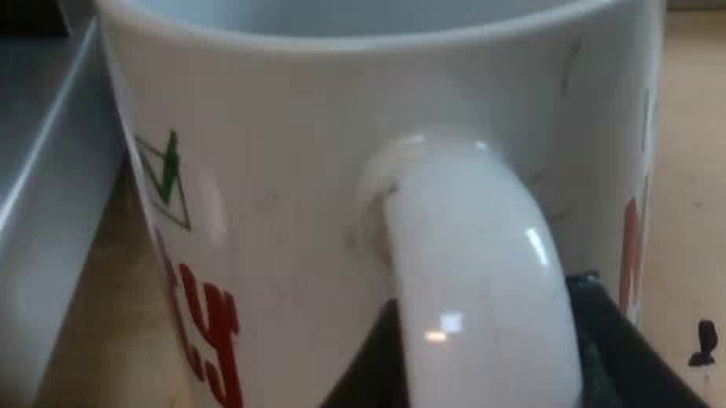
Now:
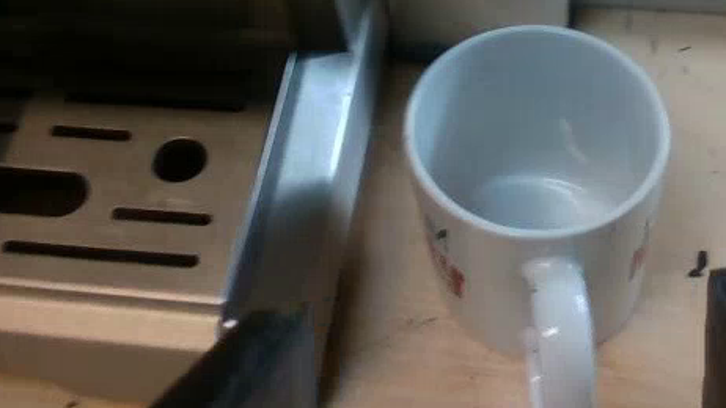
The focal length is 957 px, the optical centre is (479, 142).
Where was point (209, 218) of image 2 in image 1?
out of view
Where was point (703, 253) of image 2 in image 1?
[707, 324]
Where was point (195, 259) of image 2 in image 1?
out of view
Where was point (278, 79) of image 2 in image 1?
out of view
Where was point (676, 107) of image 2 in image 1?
hidden
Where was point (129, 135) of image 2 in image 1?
out of view
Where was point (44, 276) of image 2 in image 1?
out of view
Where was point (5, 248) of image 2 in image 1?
out of view
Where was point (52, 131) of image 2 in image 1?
out of view
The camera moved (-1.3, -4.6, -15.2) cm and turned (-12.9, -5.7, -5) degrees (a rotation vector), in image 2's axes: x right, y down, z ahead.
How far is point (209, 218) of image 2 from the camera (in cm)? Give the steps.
In image 1: out of view, so can't triangulate
Depth: about 32.3 cm
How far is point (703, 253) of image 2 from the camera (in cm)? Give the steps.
In image 1: (707, 324)
Lens distortion: small
Without the rotation = (707, 324) rotated by (12.9, 5.7, 5) degrees = (797, 132)
Disparity in y = 132 - 253 = -121 px
Pixels from centre = 132 - 142 = -10 px
Depth = (focal length * move down - pixels from centre * move ahead) / disparity = (957 * (-4.6) - (-10) * (-15.2)) / (-121) = (-4402.2 - 152) / (-121) = -4554.2 / (-121) = 37.6 cm
